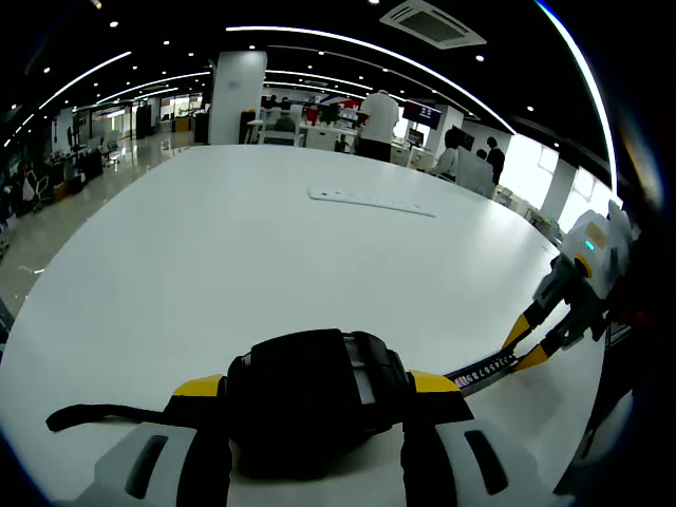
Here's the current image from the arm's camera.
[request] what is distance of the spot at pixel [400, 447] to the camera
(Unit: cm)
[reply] I'd say 11.0 centimeters.
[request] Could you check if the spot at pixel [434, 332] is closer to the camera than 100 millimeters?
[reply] no
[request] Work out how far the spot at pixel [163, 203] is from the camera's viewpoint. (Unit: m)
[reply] 0.299 meters, roughly.
